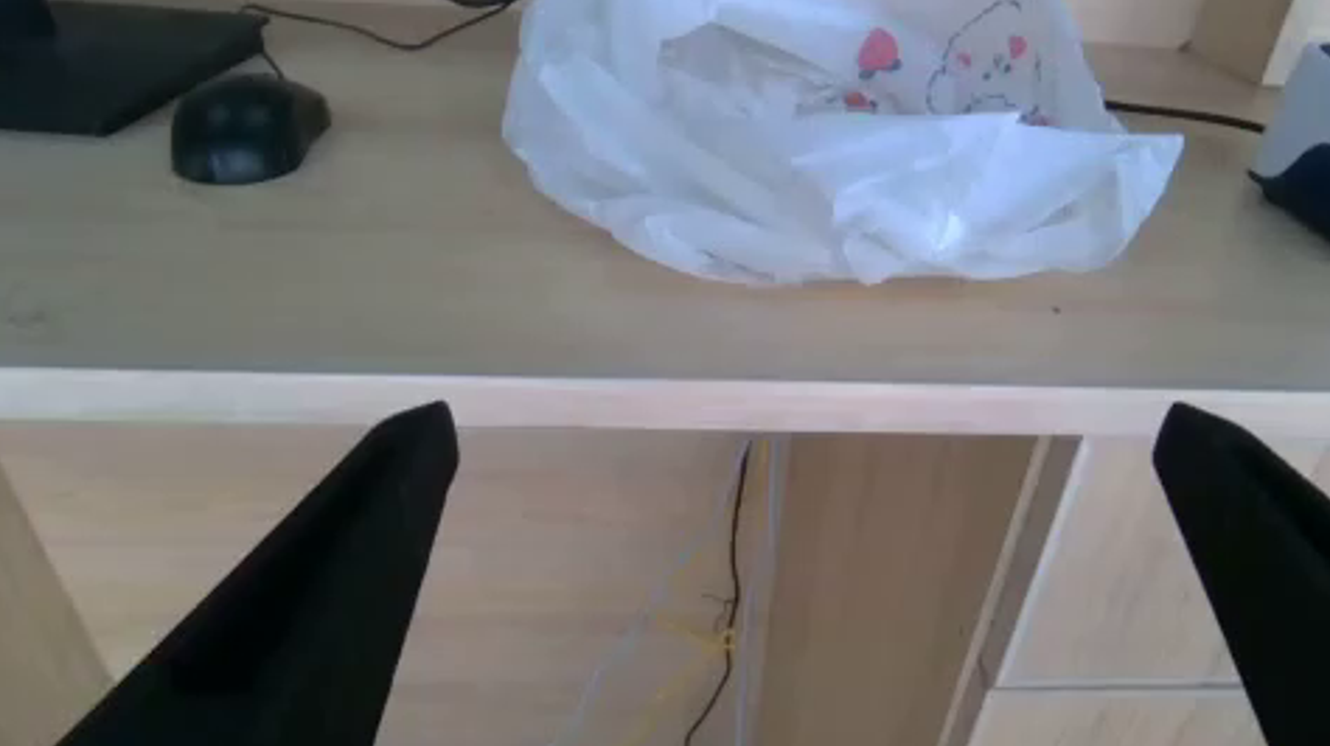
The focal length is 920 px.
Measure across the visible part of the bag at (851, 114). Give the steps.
Physical span ≈ 23.6 cm
Opposite edges: (506, 114), (1109, 114)
Span in pixels = 1109 - 506 = 603 px
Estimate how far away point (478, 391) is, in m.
0.266
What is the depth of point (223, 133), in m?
0.358
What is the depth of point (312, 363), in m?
0.266
